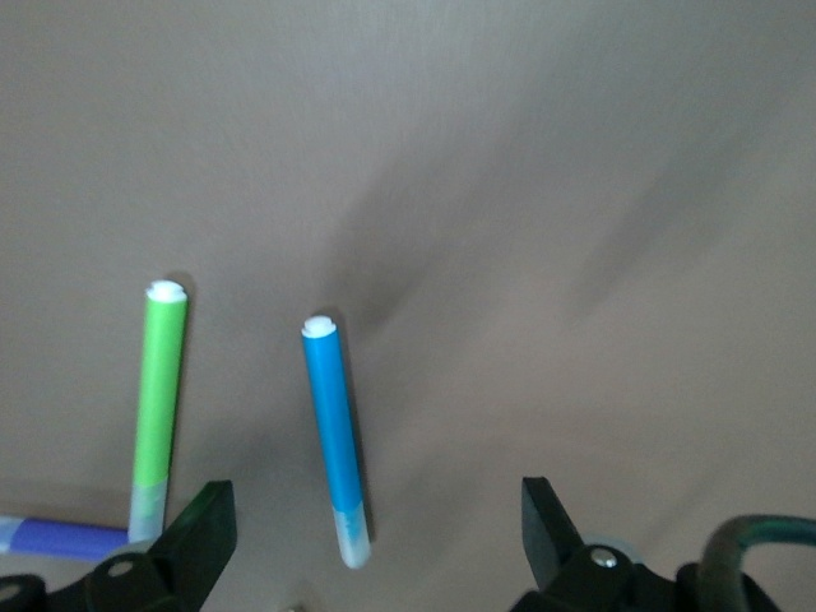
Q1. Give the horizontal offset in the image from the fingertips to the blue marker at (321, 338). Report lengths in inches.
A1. Approximately 1.0 in to the left.

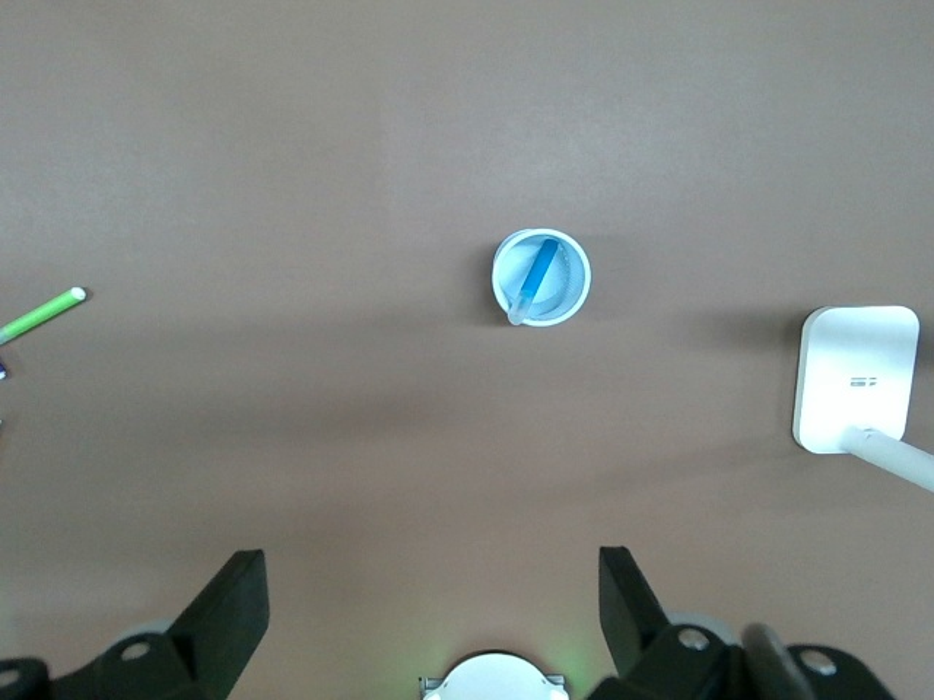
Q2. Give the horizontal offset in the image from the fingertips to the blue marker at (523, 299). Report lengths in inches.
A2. Approximately 2.5 in to the right.

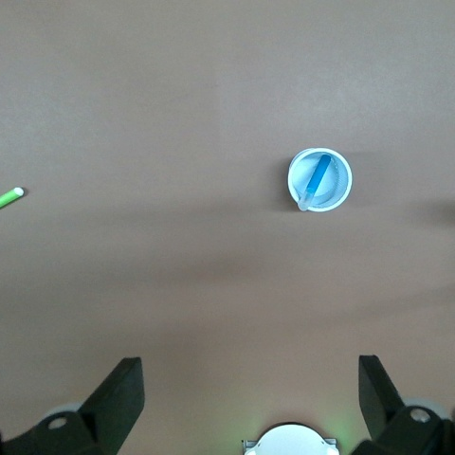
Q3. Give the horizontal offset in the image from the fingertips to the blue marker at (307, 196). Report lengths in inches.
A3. Approximately 2.4 in to the right.

